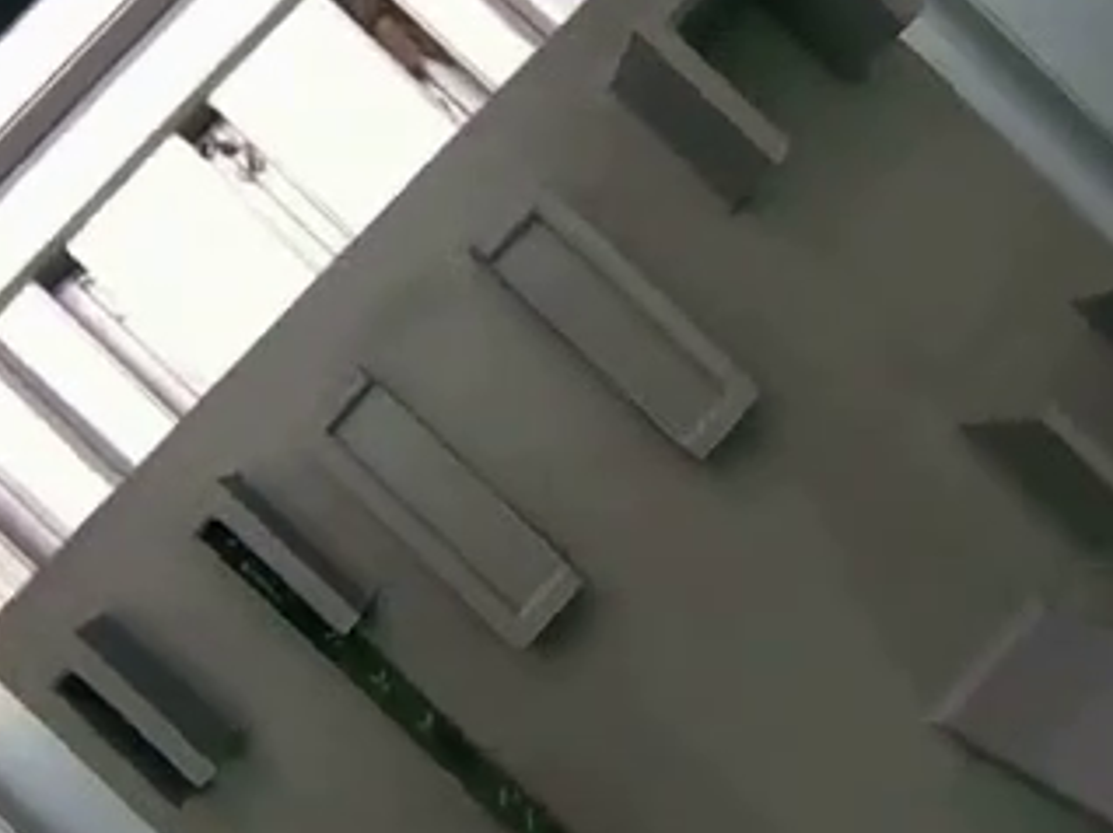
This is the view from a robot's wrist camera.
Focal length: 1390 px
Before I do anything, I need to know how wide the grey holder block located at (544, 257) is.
Looks like 1.8 cm.
